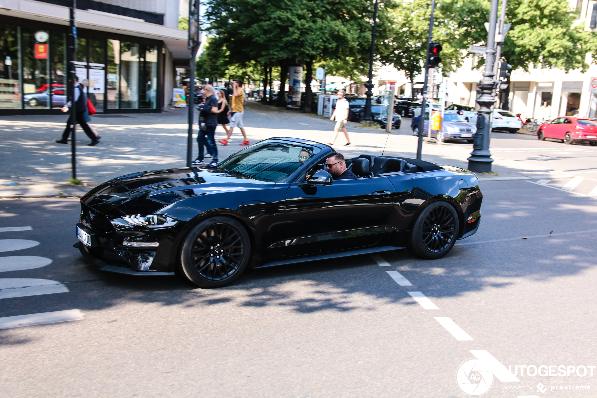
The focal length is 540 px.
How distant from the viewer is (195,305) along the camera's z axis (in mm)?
4488

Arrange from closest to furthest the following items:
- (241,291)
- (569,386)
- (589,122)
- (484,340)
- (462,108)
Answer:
(569,386) < (484,340) < (241,291) < (589,122) < (462,108)

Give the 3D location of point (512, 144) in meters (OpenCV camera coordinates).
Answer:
(10.02, -2.52, 25.30)

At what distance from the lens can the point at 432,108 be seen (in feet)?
76.9

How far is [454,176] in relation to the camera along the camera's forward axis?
6.50 metres

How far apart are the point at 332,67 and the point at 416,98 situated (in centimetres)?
1089

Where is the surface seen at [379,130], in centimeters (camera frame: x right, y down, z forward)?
(404, -342, 2700)

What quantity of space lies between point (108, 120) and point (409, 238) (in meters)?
17.9

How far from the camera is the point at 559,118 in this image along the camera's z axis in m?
30.2

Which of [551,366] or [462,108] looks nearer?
[551,366]

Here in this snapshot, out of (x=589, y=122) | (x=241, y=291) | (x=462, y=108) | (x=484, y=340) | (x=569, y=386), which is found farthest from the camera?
(x=462, y=108)

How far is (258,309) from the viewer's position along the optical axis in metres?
4.54

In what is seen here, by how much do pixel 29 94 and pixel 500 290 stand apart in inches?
809

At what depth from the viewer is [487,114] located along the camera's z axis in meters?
14.5

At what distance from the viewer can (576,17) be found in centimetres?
3575

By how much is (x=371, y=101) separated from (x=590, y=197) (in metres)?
20.5

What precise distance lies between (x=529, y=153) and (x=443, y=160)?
6708 mm

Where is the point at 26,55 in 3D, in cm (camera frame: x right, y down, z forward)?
(-1051, -556, 2094)

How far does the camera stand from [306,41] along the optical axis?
3278cm

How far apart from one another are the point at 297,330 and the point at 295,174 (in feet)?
5.63

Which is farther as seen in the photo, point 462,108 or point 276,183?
point 462,108

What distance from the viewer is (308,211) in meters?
5.27

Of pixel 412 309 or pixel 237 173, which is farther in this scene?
pixel 237 173
